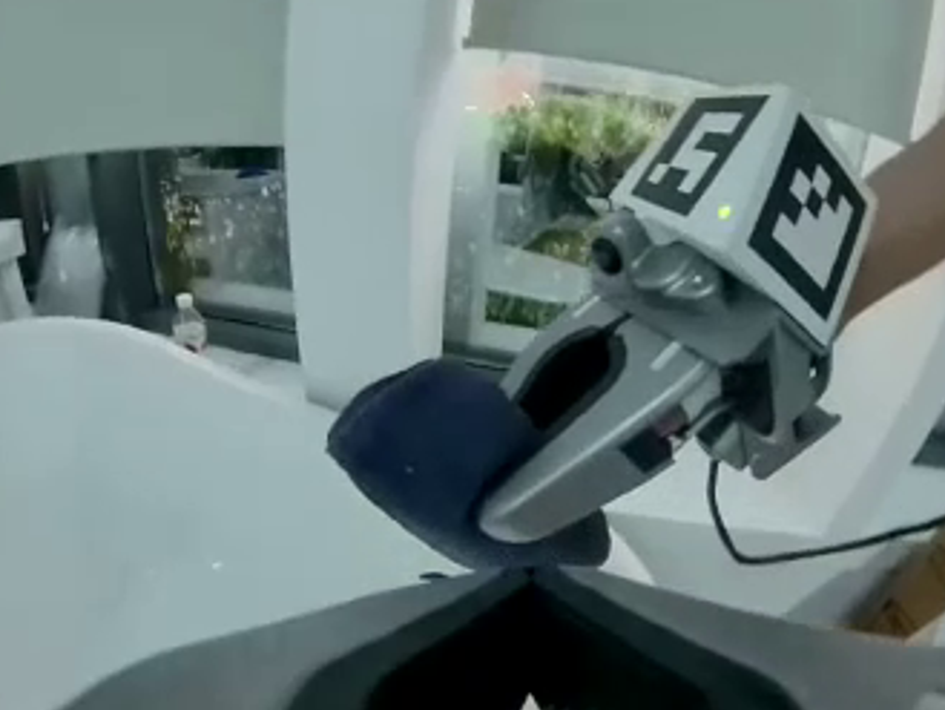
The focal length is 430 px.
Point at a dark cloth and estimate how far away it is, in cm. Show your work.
Location: (435, 435)
Edge pixels: (420, 537), (534, 424)
Apparent size = sqrt((534 - 420)^2 + (537 - 424)^2) = 161 px
Physical size: about 6.0 cm
Depth = focal length * physical size / apparent size = 430 * 6.0 / 161 = 16.0 cm
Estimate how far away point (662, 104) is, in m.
0.81
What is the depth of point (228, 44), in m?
0.64
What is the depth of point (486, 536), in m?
0.15
